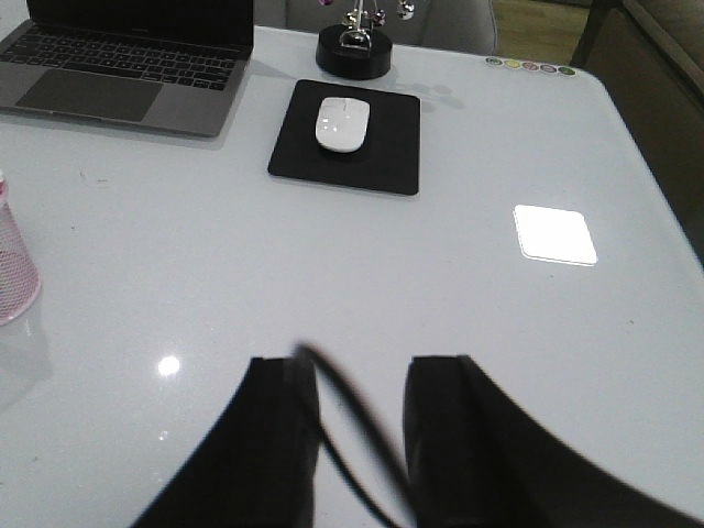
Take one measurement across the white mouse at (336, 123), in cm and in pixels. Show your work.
Physical size ≈ 5.5 cm
Opposite edges: (317, 120), (365, 128)
Apparent size = √((365 − 317)² + (128 − 120)²) = 49 px
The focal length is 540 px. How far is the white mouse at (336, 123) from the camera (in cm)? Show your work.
Depth = focal length × physical size ÷ apparent size = 540 × 5.5 ÷ 49 = 60.6 cm
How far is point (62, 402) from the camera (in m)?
0.377
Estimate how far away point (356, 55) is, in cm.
71.9
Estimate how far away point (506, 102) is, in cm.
73.5
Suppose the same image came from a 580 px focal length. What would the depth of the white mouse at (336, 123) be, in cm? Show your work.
Depth = focal length × physical size ÷ apparent size = 580 × 5.5 ÷ 49 = 65.1 cm
